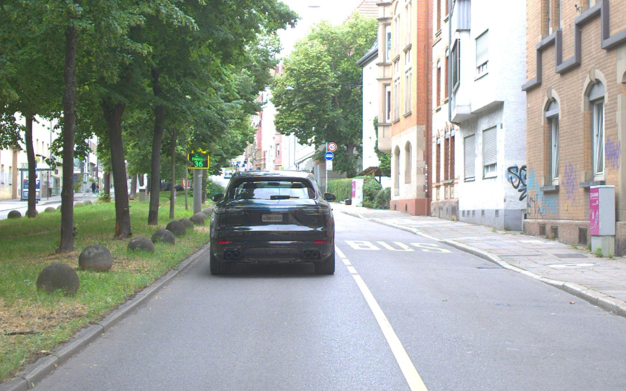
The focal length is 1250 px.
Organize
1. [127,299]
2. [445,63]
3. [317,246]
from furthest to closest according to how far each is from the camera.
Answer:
[445,63] → [317,246] → [127,299]

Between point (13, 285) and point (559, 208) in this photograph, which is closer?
point (13, 285)

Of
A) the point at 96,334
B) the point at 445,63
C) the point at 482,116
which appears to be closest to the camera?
the point at 96,334

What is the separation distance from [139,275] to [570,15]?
1635 cm

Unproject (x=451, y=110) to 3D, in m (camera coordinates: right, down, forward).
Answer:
(5.70, -3.51, 51.41)

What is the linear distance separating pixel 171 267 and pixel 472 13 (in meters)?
23.7

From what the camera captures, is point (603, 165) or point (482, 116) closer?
point (603, 165)

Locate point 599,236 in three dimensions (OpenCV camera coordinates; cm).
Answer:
(608, 86, 2633)

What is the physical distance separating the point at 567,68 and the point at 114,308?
61.3 ft

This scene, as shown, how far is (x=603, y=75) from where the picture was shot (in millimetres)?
26207

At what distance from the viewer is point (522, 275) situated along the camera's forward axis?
21315mm

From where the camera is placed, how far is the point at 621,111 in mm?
24971

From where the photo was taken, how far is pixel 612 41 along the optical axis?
84.4ft

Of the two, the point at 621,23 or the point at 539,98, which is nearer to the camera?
the point at 621,23

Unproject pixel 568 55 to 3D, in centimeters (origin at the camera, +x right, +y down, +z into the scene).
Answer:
(602, -327, 2935)

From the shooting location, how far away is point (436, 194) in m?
56.6

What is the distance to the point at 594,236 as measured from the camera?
27.0 meters

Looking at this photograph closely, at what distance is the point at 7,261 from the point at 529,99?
21.1 m

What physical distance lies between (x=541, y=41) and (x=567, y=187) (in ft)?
17.8

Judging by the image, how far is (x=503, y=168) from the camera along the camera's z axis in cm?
3900

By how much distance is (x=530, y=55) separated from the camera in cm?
3660

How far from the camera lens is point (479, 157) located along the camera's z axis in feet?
142

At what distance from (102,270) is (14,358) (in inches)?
324
